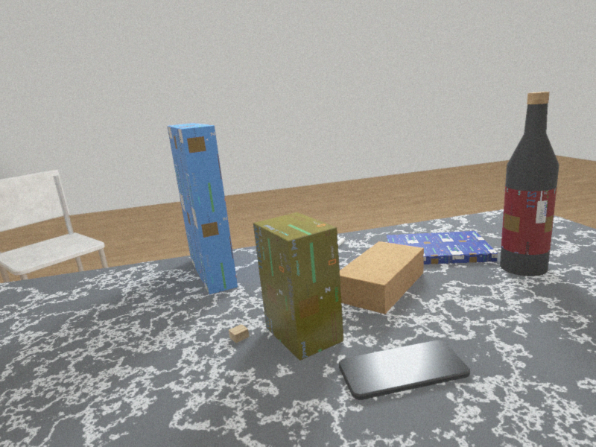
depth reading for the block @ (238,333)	22.6 inches
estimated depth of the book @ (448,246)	31.6 inches
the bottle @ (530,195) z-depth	25.6 inches
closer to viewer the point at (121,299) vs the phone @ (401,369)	the phone @ (401,369)
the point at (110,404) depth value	18.7 inches
